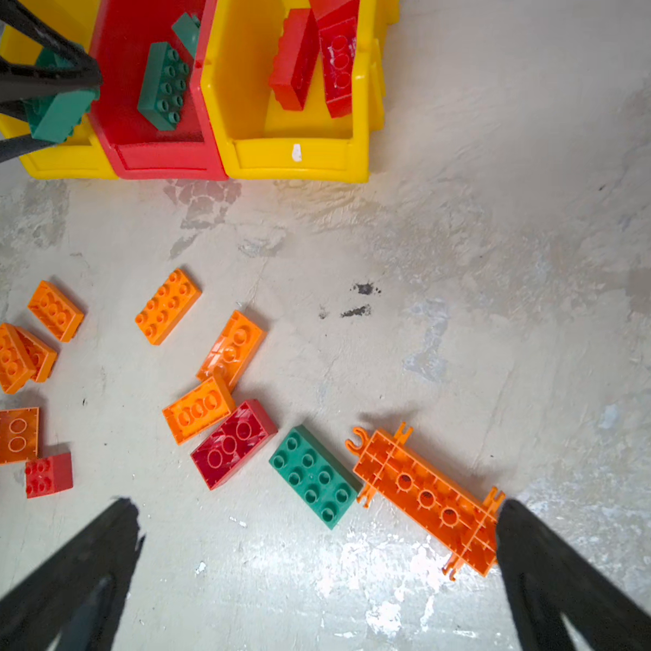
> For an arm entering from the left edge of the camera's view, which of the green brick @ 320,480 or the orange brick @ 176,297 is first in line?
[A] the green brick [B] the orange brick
B
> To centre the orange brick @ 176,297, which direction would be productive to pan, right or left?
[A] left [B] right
A
